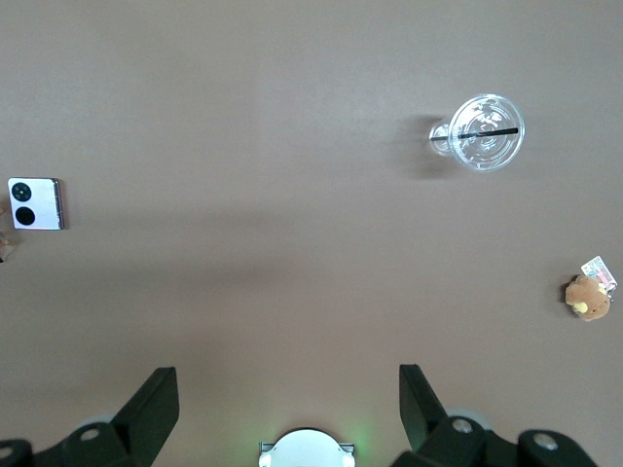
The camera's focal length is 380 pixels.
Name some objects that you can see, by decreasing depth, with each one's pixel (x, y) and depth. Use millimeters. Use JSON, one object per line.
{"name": "brown plush toy", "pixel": [590, 301], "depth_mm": 641}
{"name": "white flip phone", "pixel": [35, 202], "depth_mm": 618}
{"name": "clear glass cup", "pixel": [486, 132], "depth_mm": 474}

